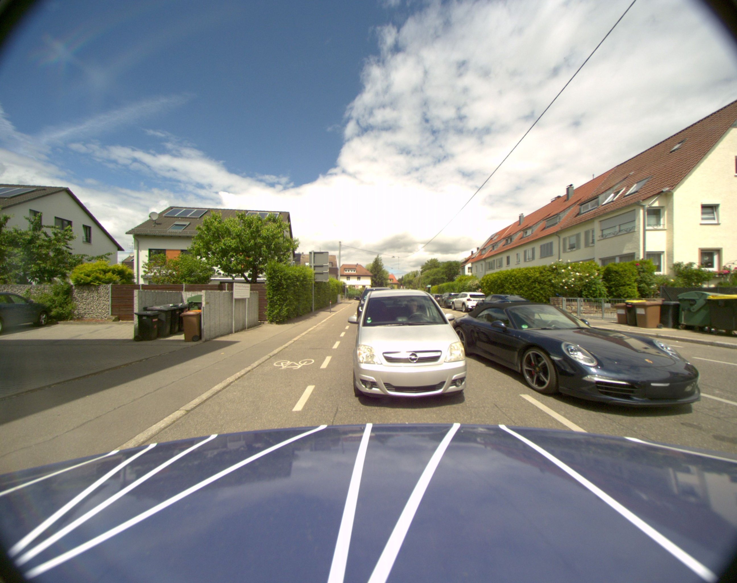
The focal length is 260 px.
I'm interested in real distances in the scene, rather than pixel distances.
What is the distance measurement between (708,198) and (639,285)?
23.1ft

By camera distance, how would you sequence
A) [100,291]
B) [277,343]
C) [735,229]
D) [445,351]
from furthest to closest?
[735,229] > [100,291] > [277,343] > [445,351]

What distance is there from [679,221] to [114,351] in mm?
28827

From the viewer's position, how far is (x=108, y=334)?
10328 millimetres

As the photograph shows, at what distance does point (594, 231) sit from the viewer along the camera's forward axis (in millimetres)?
22583

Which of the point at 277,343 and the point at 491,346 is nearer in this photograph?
the point at 491,346

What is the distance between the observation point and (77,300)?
12812 millimetres

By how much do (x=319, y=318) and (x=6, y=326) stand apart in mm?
12536

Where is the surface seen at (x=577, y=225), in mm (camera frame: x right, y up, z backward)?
(19055, 6324, -23737)

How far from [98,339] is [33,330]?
5.58 metres

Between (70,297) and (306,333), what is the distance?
12471 millimetres

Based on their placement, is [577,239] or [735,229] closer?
[735,229]

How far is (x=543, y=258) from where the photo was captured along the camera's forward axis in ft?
97.4

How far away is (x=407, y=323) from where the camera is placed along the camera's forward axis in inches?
206

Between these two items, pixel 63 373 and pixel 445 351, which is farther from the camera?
pixel 63 373

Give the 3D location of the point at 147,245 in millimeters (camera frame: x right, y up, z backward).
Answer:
(-19581, 4300, -22810)

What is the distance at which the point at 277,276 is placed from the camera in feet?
40.0

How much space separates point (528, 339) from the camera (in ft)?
14.0

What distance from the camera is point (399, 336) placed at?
3997mm

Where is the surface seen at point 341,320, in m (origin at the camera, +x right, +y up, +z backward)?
(-1.74, -1.60, -15.79)

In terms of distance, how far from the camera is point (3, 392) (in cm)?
439

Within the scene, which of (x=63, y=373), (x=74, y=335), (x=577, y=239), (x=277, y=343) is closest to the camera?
(x=63, y=373)

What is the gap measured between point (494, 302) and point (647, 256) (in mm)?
11139
